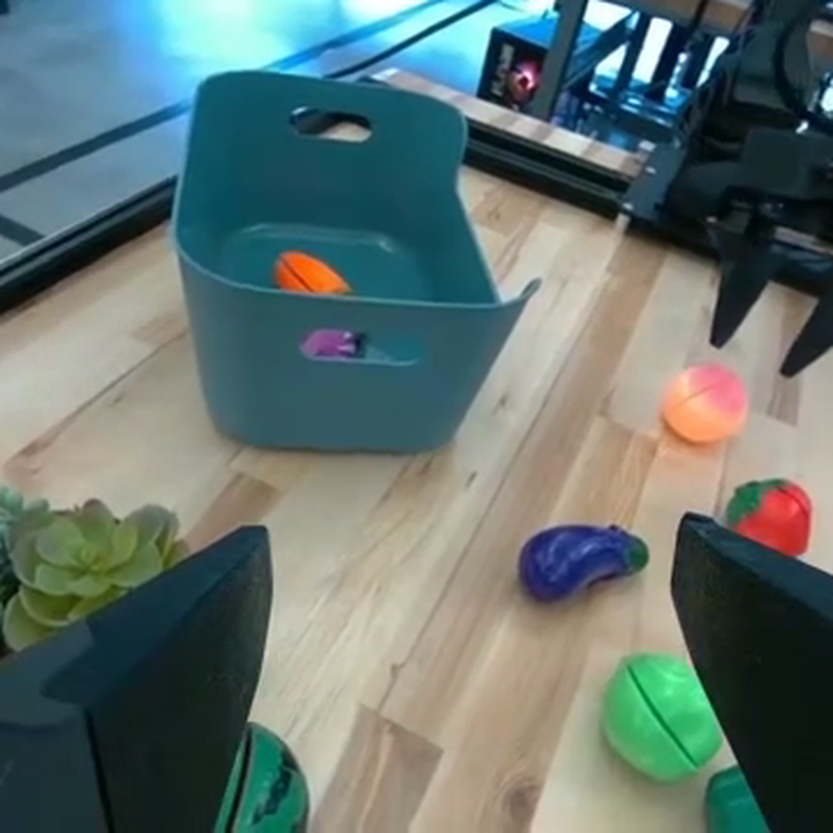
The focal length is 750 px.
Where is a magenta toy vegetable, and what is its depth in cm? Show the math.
Position in the image: (572, 556)
Edge pixels: (570, 526), (591, 585)
Size in the image = √((591 − 570)² + (585 − 526)²) = 63 px
Real size ≈ 3.1 cm
Depth = focal length × real size ÷ size in the image = 750 × 3.1 ÷ 63 = 36.9 cm
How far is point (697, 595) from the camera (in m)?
0.097
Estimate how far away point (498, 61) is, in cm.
256.6
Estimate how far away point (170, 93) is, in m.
2.877
